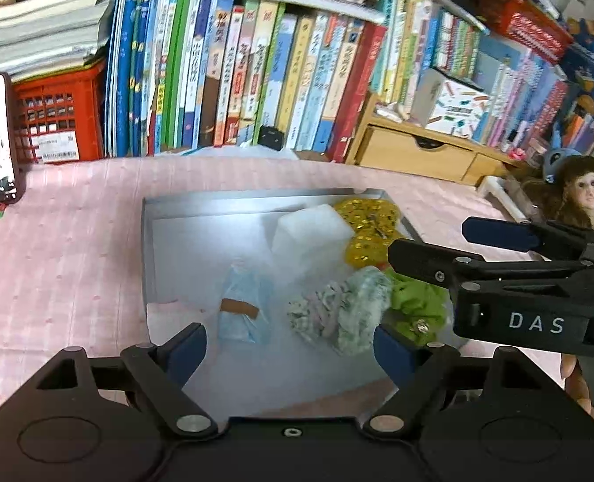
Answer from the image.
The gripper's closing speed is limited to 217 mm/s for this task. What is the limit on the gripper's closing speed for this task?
217 mm/s
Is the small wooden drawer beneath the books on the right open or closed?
Closed
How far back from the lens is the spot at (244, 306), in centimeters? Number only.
26.9
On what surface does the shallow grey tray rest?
A pale pink cloth
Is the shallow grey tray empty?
No, the tray holds several items.
